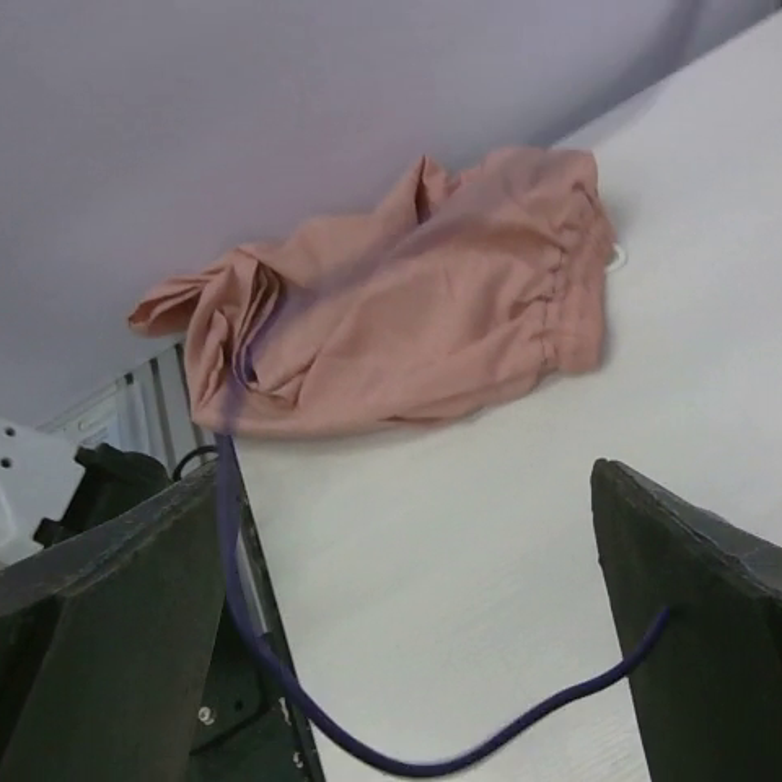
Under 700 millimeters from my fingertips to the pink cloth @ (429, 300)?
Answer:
Yes
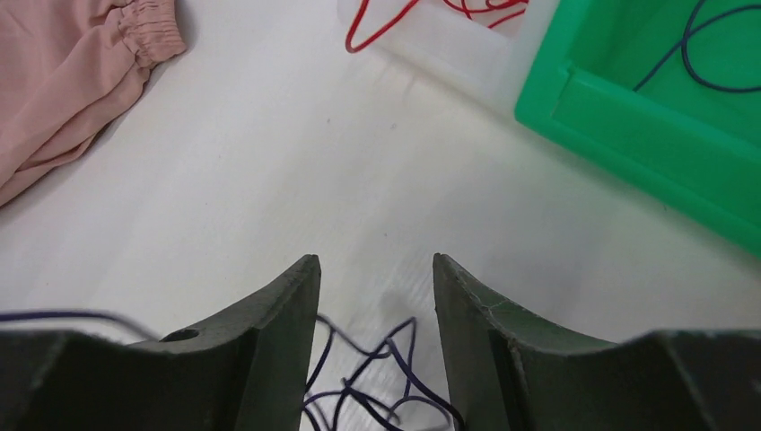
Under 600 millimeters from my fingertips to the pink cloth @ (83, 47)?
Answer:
Yes
